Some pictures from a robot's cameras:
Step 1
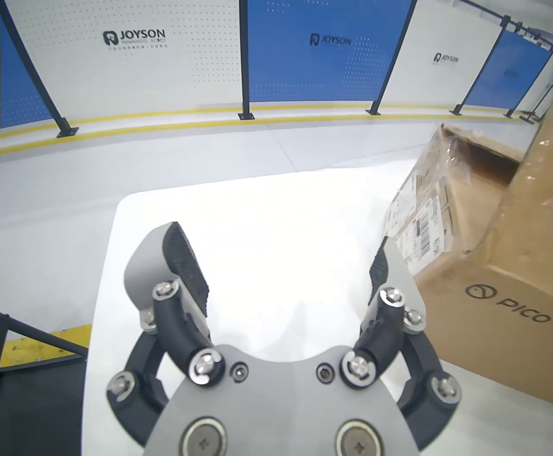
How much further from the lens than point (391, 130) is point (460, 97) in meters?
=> 0.394
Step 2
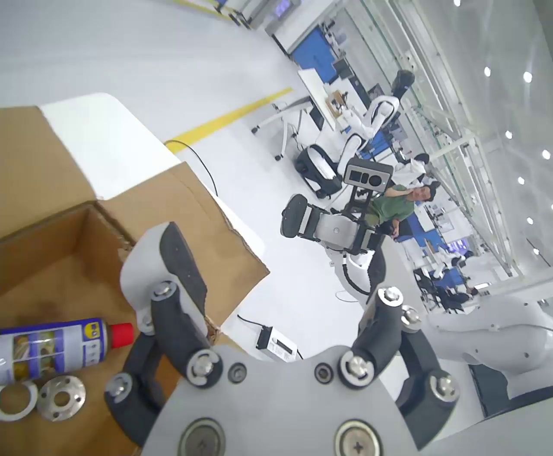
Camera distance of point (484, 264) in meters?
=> 5.001
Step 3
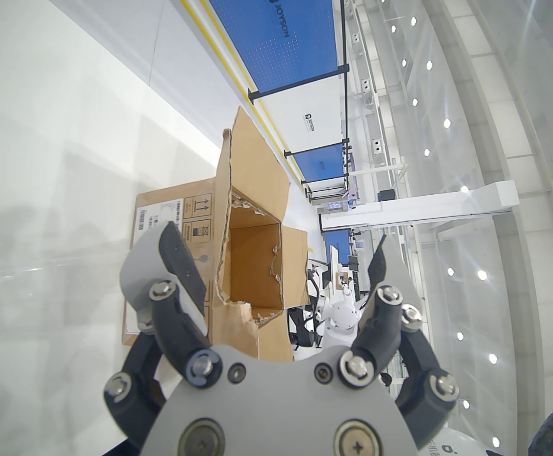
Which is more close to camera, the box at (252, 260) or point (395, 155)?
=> box at (252, 260)
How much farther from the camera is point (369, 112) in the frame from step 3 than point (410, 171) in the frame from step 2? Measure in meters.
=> 2.251
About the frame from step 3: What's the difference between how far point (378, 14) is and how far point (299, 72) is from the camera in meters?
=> 3.723
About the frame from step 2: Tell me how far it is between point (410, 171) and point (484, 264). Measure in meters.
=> 3.737
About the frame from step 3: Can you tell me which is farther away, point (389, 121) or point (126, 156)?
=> point (389, 121)
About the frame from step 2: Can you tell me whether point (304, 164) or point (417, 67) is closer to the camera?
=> point (304, 164)
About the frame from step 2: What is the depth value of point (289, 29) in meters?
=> 4.344
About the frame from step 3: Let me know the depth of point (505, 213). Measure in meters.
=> 4.279
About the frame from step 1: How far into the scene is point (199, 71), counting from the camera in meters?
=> 1.588
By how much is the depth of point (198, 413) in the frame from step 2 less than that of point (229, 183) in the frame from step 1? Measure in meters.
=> 0.353
